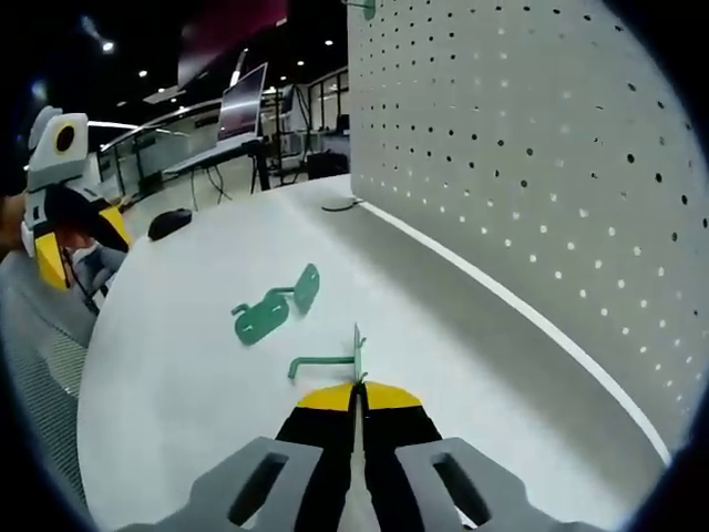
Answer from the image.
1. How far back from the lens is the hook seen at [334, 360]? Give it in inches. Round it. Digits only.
5
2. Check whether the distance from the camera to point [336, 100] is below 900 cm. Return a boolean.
true
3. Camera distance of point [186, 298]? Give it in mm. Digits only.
186
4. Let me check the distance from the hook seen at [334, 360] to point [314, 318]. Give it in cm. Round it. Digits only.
4
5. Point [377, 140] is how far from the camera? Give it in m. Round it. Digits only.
0.26
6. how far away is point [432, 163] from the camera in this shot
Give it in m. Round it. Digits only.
0.20
